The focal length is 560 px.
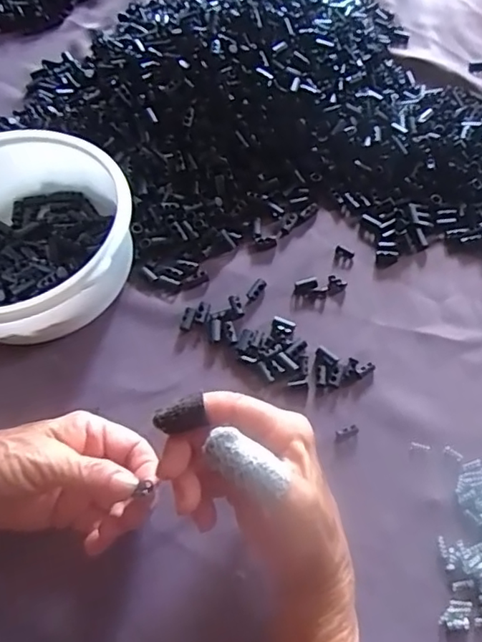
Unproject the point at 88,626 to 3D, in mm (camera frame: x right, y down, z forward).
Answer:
(-94, 192, 387)

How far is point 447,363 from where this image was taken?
42.6cm

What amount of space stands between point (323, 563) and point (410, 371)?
0.552 ft

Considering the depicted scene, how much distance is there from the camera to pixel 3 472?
35.0 centimetres

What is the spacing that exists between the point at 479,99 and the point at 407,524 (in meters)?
0.40

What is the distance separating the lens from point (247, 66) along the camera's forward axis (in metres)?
0.48

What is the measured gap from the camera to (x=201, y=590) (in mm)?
378

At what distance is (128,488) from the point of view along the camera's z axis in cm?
35.3

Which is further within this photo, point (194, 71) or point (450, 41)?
point (450, 41)

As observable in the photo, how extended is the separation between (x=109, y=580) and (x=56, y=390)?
136mm

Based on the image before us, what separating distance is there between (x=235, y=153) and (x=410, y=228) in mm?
169

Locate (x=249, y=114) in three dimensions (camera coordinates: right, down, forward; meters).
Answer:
(0.008, -0.187, 0.489)

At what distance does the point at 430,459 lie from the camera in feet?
1.30

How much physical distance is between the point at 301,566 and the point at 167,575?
0.11 meters

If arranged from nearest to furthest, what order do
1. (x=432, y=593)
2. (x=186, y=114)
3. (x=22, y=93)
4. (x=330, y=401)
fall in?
(x=432, y=593)
(x=330, y=401)
(x=186, y=114)
(x=22, y=93)

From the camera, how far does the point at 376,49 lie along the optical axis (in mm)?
549

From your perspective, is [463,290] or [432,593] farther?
[463,290]

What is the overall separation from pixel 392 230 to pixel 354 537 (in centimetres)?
24.6

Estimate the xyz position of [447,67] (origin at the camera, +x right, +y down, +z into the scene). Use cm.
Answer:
(21.7, -26.5, 54.3)

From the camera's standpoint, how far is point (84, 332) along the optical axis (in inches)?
17.76

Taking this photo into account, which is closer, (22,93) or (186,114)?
(186,114)

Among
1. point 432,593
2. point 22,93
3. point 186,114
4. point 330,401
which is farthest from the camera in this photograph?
point 22,93

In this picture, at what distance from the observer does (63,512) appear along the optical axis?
382mm
